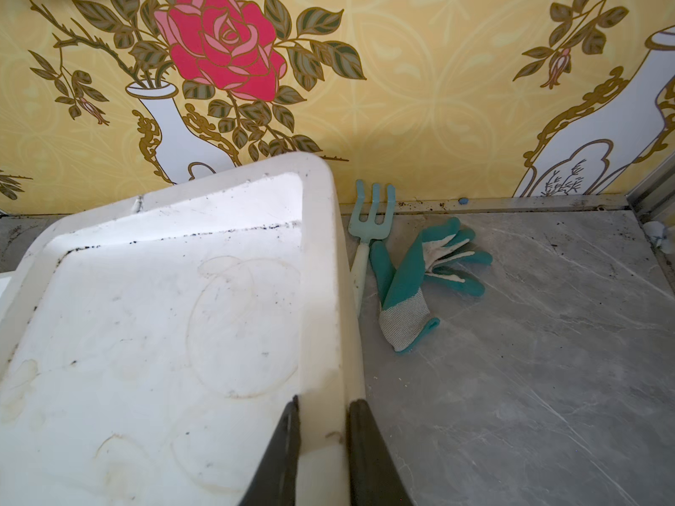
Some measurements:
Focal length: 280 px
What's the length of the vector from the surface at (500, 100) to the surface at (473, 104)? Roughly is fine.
3 cm

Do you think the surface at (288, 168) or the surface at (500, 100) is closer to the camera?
the surface at (288, 168)

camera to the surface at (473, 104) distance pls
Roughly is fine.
34 cm

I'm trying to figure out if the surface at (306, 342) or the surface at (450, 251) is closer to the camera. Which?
the surface at (306, 342)

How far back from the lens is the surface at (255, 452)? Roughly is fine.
11 cm

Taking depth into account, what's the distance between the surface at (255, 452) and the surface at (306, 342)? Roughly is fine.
5 cm

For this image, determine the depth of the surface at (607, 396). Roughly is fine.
32 cm

